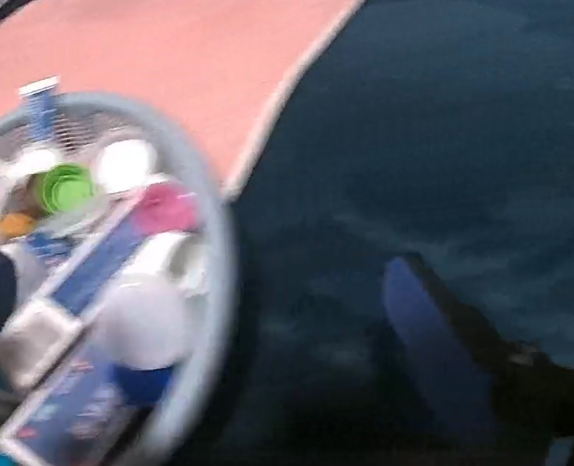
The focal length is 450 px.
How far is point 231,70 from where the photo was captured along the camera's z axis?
0.34 m

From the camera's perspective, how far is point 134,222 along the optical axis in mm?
208

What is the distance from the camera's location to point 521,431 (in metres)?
0.07

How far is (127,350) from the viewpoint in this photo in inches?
6.81

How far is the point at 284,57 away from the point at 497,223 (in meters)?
0.20

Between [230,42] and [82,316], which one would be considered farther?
[230,42]

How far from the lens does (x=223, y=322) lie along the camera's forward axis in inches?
6.88

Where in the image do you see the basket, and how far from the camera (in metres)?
(227, 294), 0.179 metres

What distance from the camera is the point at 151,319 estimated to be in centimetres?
16.7

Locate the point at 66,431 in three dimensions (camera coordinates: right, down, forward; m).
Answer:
(-0.081, 0.084, 0.154)

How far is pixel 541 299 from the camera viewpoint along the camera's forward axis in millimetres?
202

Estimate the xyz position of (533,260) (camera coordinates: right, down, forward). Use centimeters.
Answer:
(12.8, 2.0, 21.2)

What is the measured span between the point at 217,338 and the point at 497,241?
14.9 centimetres

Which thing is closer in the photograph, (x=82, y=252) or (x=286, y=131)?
(x=82, y=252)

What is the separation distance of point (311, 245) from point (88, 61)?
306 millimetres

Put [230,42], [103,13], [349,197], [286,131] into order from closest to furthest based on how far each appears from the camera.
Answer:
[349,197], [286,131], [230,42], [103,13]

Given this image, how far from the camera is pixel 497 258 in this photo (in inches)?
8.62

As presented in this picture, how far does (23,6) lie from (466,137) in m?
0.59
